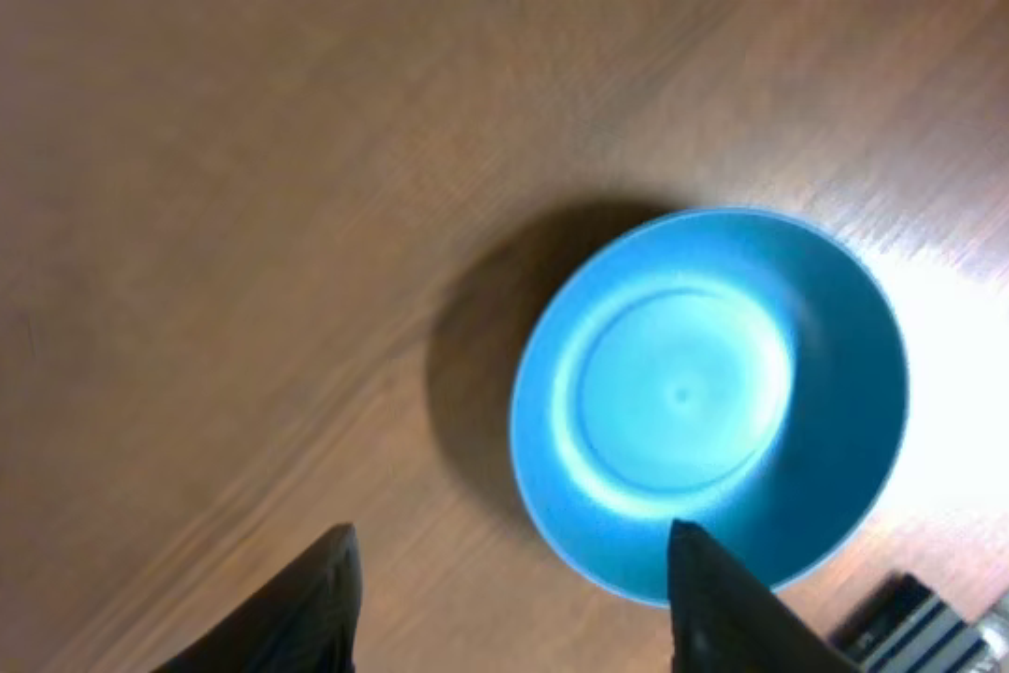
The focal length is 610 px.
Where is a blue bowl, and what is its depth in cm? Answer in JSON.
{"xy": [712, 389], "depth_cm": 33.5}
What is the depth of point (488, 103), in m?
0.30
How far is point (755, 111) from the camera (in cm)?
31.5
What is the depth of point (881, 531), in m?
0.37
